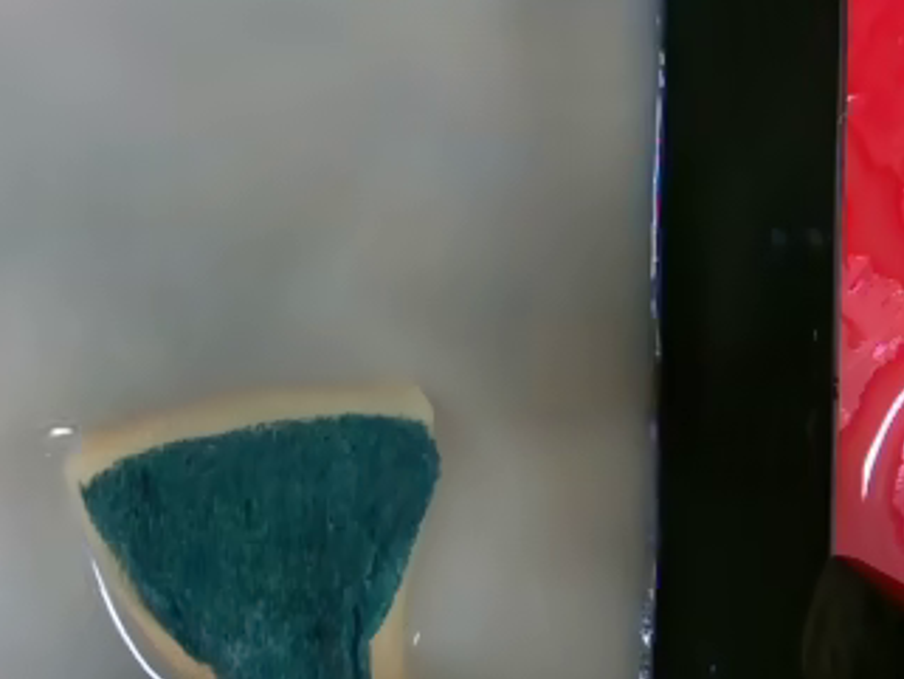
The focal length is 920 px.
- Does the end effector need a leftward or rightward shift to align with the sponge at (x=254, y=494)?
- From what I can see, left.
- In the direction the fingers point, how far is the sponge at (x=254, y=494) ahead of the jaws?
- Close to 24 mm.
